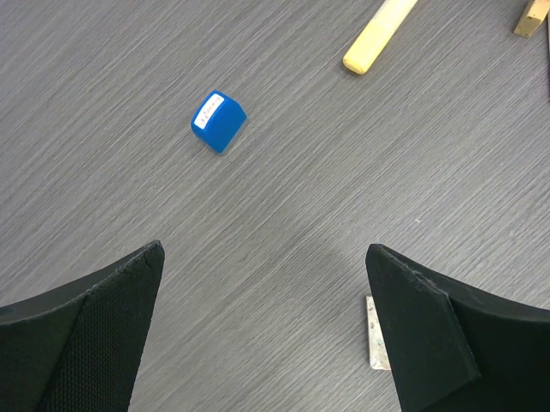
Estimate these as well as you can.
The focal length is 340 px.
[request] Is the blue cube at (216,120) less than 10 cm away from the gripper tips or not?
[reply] no
